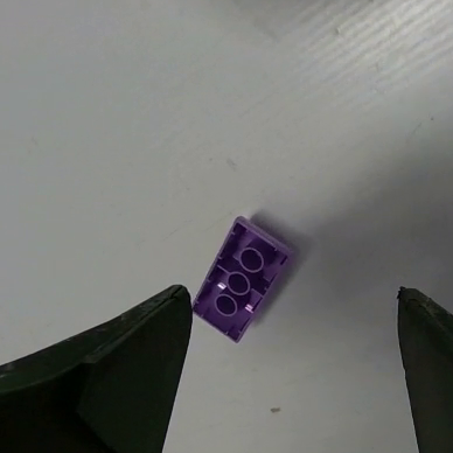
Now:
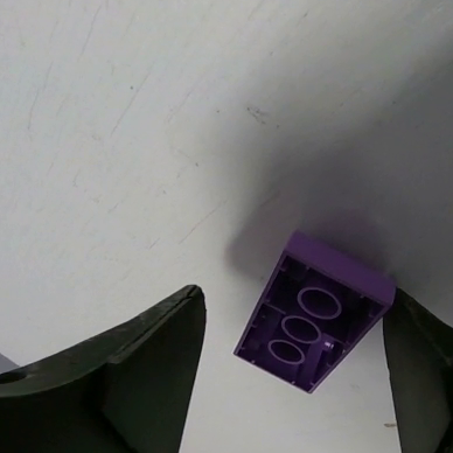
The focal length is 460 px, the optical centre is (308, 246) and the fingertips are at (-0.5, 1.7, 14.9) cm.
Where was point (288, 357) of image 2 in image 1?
[227, 311]
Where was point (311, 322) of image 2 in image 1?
[245, 276]
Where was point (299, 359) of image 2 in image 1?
[233, 311]
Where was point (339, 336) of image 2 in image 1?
[260, 290]
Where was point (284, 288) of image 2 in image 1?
[231, 251]
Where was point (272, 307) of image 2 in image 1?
[221, 268]
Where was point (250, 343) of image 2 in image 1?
[203, 299]
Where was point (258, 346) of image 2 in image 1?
[208, 301]
